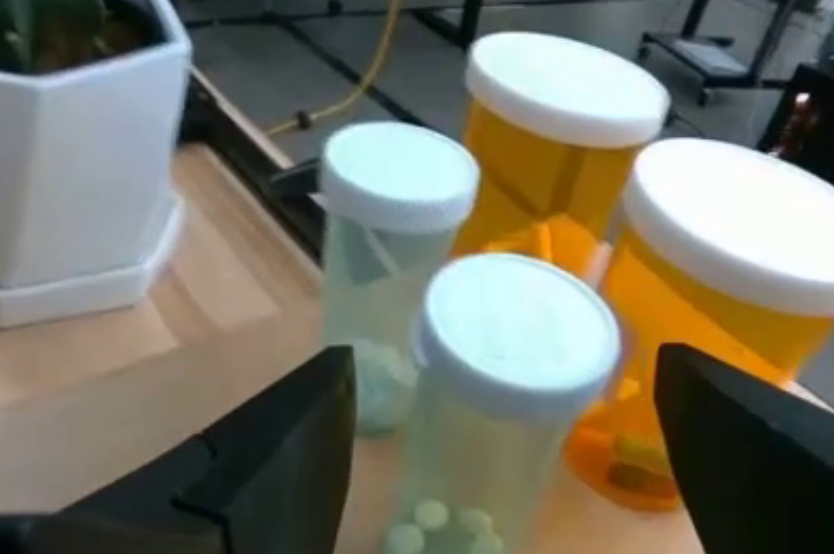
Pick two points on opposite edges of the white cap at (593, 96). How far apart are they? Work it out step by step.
True size ~ 4.3 cm
Edges: (468, 66), (666, 115)
Size in pixels = sqrt((666 - 468)**2 + (115 - 66)**2) = 204 px
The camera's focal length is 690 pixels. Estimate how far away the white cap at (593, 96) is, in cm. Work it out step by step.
Depth = focal length * true size / size in pixels = 690 * 4.3 / 204 = 14.5 cm
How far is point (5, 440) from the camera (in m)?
0.126
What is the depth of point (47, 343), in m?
0.331
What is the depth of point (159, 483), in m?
0.062
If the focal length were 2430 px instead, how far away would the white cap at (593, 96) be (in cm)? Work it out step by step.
Depth = focal length * true size / size in pixels = 2430 * 4.3 / 204 = 51.2 cm
